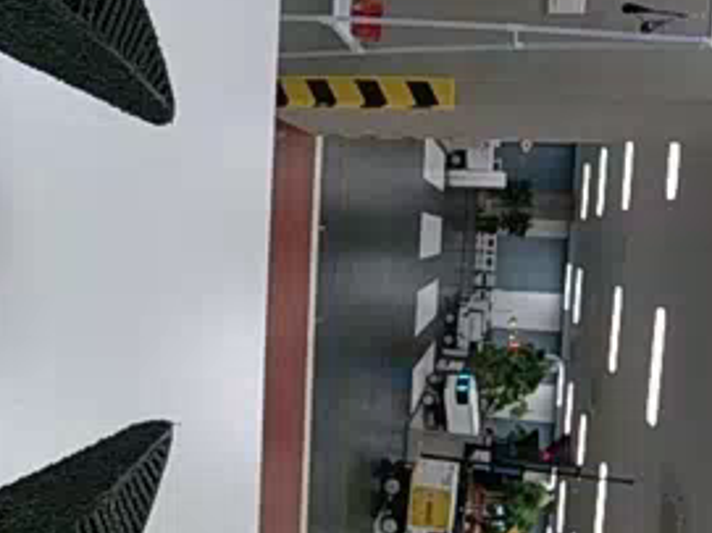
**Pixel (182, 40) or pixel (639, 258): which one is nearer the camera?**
Pixel (182, 40)

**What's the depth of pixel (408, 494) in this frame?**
About 17.3 ft

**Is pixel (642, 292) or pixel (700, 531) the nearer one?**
Pixel (700, 531)

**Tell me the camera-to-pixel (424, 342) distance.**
About 24.1 ft

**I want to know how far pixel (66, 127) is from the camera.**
About 1.0 ft

